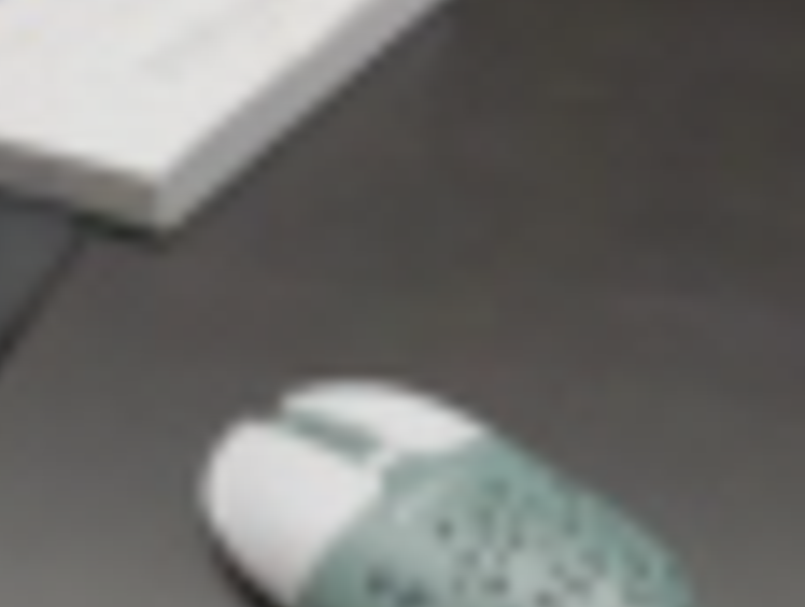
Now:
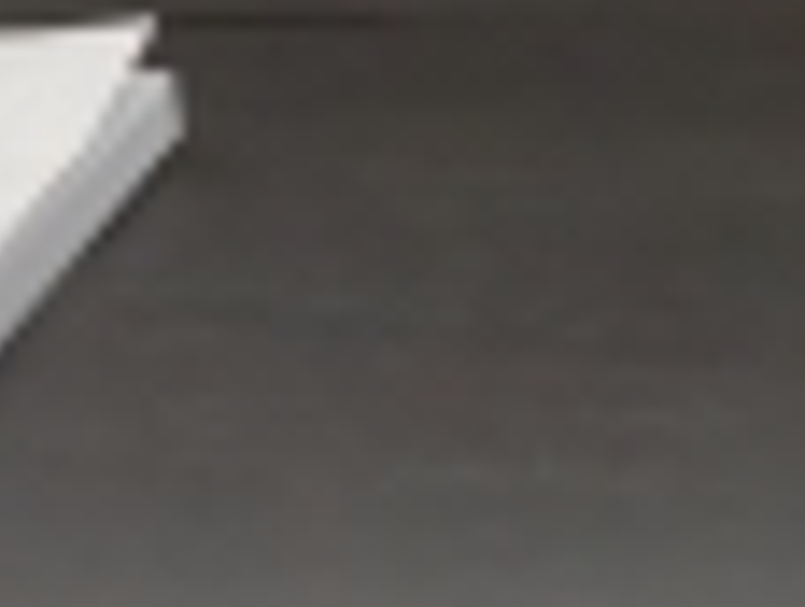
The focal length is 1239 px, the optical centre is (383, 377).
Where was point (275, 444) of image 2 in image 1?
[541, 167]
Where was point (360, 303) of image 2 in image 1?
[595, 101]
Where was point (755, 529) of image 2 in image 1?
out of view
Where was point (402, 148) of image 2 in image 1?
[619, 18]
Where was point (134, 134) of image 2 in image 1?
out of view
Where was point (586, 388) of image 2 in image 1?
[758, 165]
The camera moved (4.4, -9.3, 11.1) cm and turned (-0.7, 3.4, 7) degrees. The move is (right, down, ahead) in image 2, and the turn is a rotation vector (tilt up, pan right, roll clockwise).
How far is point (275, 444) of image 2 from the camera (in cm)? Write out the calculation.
In image 1: (541, 167)
Lens distortion: small
With the camera's turn undone = (541, 167) rotated by (0.7, -3.4, -7) degrees = (440, 139)
Parallax in y = 139 - 444 = -305 px
Pixels from centre = 139 - 377 = -238 px
Depth = (focal length * move down - pixels from centre * move ahead) / parallax = (1239 * (-9.3) - (-238) * 11.1) / (-305) = (-11522.7 - (-2641.8)) / (-305) = -8880.9 / (-305) = 29.1 cm
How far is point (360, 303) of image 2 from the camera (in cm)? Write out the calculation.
In image 1: (595, 101)
Lens distortion: too large to triangulate
Estimated depth: about 32.9 cm
